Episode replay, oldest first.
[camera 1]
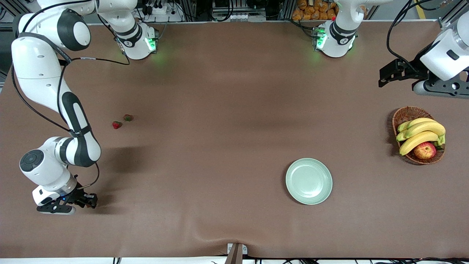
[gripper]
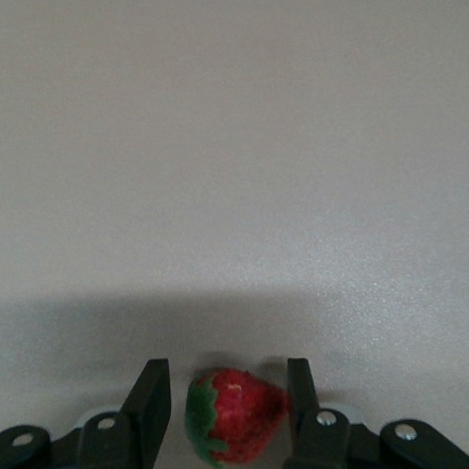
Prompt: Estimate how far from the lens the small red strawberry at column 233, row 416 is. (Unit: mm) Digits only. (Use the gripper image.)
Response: 139

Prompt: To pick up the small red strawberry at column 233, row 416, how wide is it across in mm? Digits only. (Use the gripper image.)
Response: 31

